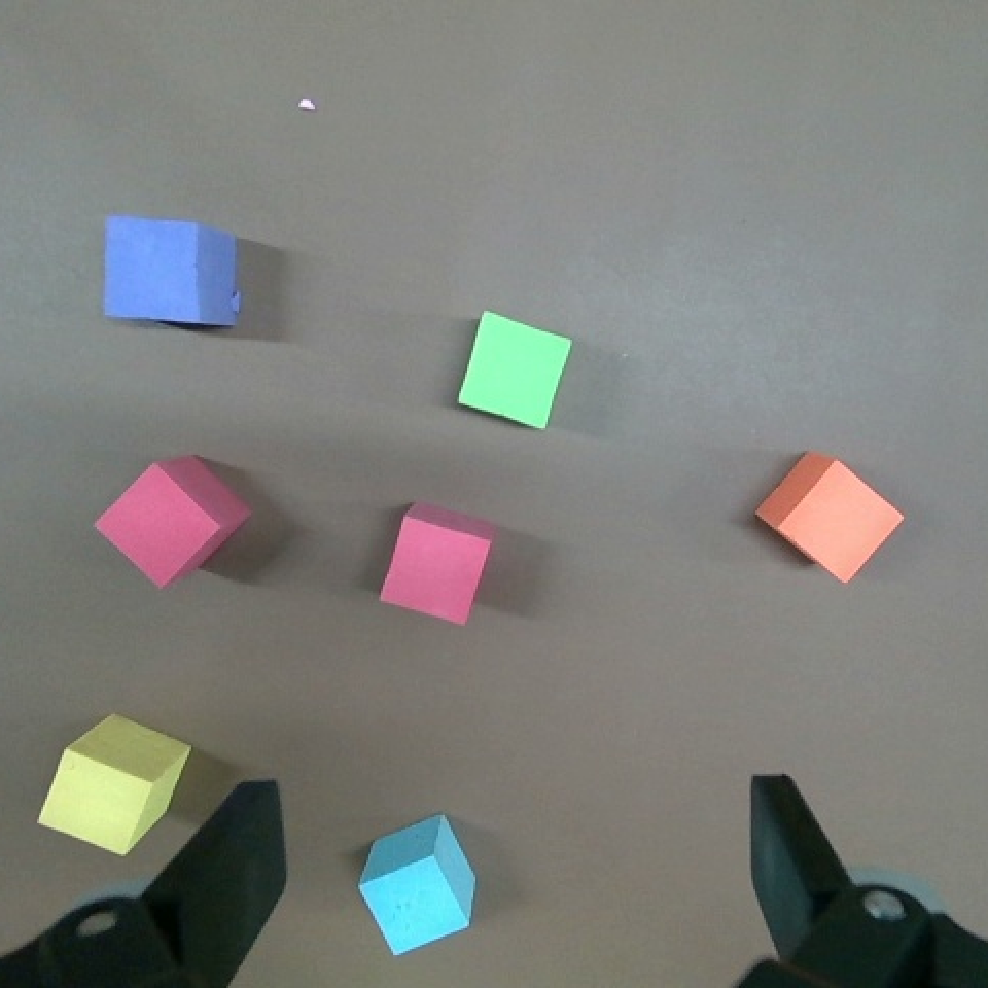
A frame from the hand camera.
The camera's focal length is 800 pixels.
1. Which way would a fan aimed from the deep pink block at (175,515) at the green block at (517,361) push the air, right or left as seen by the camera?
right
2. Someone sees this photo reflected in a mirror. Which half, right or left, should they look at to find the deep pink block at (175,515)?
right
